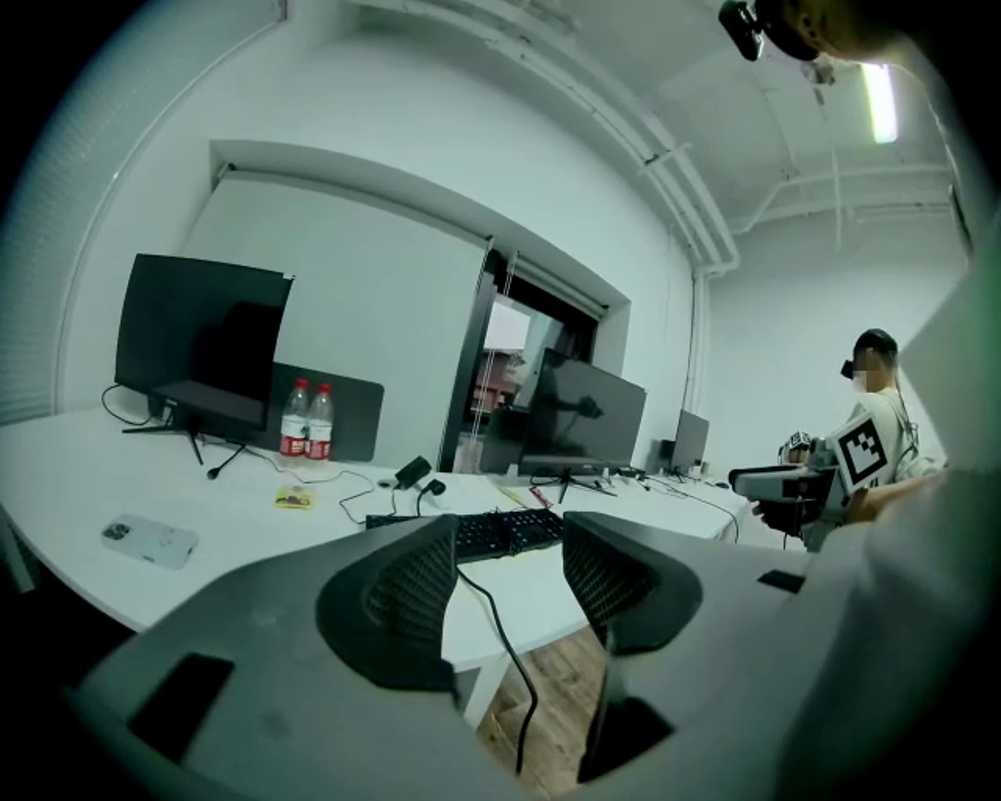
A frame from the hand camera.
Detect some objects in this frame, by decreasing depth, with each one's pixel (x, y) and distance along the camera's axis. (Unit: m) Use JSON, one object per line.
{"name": "black computer monitor", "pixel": [690, 445], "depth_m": 1.367}
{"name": "black computer monitor", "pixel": [584, 420], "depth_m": 0.775}
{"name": "black power adapter", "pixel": [415, 471], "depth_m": 0.566}
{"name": "plastic water bottle", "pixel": [319, 418], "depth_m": 0.494}
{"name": "plastic water bottle", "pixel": [293, 441], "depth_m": 0.455}
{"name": "black keyboard", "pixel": [485, 535], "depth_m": 0.407}

